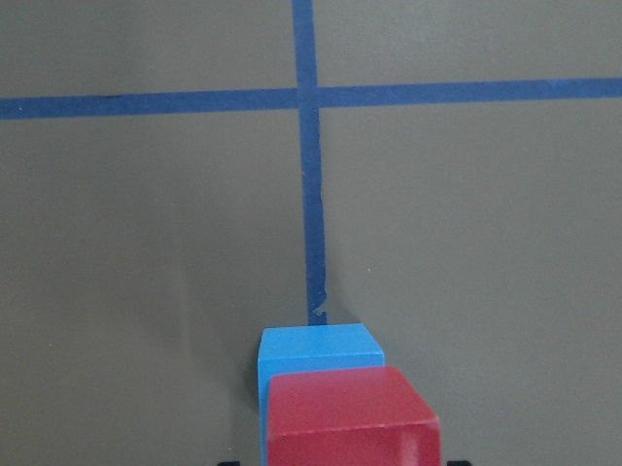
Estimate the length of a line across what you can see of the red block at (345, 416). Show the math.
True size ≈ 5.0 cm
Opposite edges: (268, 416), (435, 416)
Apparent size = 435 − 268 = 167 px
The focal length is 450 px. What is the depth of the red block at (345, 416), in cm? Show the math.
Distance = focal length × true size / apparent size = 450 × 5.0 / 167 = 13.5 cm
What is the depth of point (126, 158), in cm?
21.7
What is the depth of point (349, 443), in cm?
12.7
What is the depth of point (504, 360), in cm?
23.1
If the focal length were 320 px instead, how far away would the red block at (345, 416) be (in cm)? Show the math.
Distance = focal length × true size / apparent size = 320 × 5.0 / 167 = 9.6 cm
